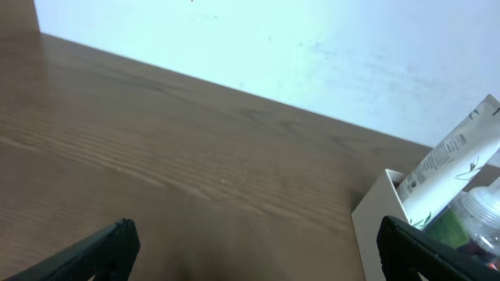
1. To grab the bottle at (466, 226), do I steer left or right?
The bottle at (466, 226)? right.
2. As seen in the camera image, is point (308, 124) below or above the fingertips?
In the camera image, point (308, 124) is above the fingertips.
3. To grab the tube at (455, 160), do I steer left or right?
The tube at (455, 160)? right.
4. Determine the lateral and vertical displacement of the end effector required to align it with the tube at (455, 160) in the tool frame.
Move 19.4 centimeters right and 4.9 centimeters down.
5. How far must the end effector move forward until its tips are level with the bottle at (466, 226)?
Looks like 12.0 centimeters.
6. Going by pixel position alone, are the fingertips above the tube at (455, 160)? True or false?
False.
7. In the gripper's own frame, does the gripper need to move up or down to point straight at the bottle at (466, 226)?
You'd move down.
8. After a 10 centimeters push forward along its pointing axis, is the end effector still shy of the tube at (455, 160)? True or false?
True.
